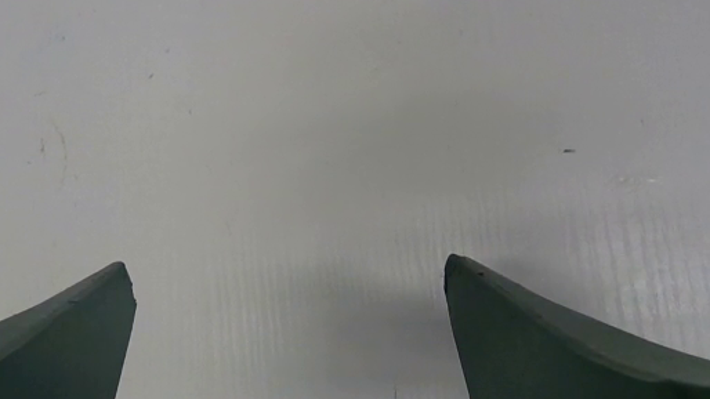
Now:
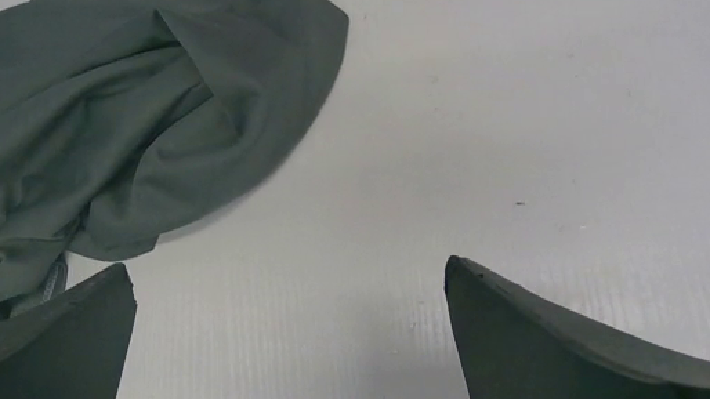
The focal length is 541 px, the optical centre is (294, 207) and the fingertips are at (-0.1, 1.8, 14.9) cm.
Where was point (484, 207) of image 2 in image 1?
[522, 156]
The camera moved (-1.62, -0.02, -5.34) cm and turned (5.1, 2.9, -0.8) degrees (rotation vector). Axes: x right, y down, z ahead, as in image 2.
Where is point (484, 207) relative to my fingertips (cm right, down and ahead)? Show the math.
Same point in image 1: (522, 156)
Lens distortion: small
Corrected for the turn = (522, 156) rotated by (-5.1, -2.9, 0.8) degrees = (490, 208)
Shift in x = 490 - 484 = 6 px, too small to triangulate
Depth: about 27.6 cm
Right of the camera = (x - centre x) * depth / focal length = (484 - 294) * 27.6 / 541 = 9.7 cm
Down from the camera = (y - centre y) * depth / focal length = (207 - 207) * 27.6 / 541 = 0.0 cm
Offset = (right, down, depth) - fingertips = (9.7, 0.0, 27.6) - (-0.1, 1.8, 14.9) = (9.8, -1.8, 12.7) cm
Would closing now pinch that exact spot? no
